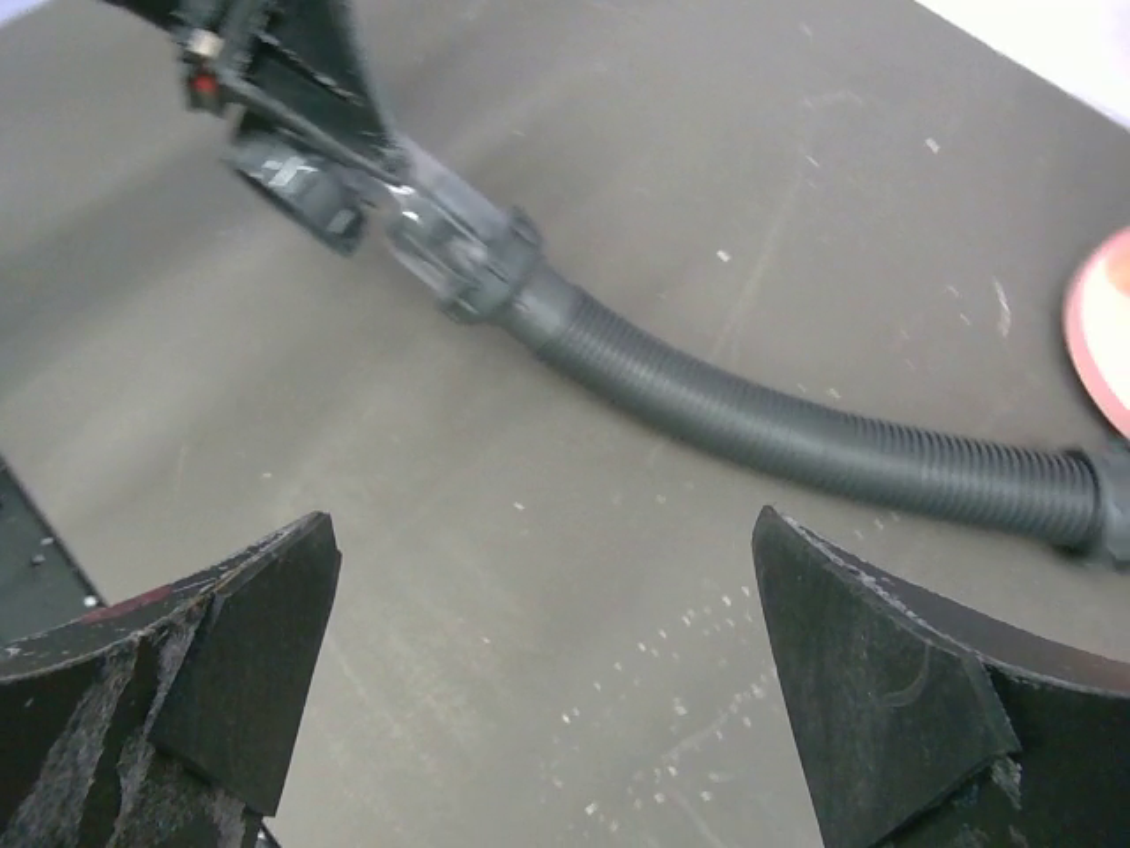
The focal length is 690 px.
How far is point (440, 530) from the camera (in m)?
0.378
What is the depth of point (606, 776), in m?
0.333
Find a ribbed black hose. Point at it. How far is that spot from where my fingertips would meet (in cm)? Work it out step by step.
Where the fingertips would meet: at (547, 524), depth ~ 14.9 cm
Ribbed black hose: at (950, 477), depth ~ 35.9 cm
Ahead = object depth - fingertip depth = 35.9 - 14.9 = 21.0 cm
Right of the fingertips ~ 20.5 cm
Down from the fingertips ~ 0.5 cm
Straight-line distance = sqrt(ahead**2 + right**2 + down**2) = sqrt(21.0**2 + 20.5**2 + 0.5**2) = 29.4 cm
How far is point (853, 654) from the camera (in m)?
0.100
